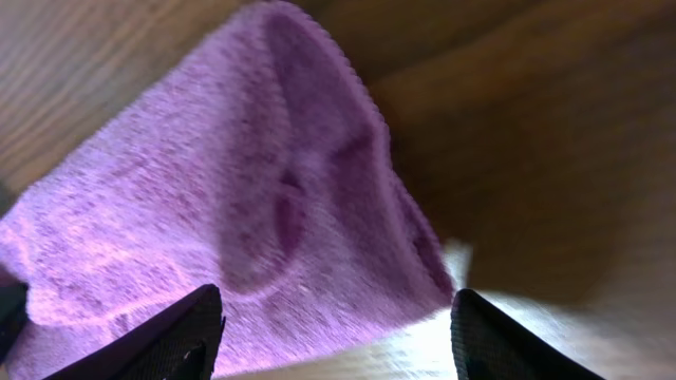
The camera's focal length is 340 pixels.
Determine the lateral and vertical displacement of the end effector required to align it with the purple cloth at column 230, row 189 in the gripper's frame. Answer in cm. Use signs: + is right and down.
(-3.7, -2.1)
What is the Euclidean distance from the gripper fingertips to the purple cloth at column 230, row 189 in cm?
5.6
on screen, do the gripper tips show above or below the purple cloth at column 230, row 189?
below
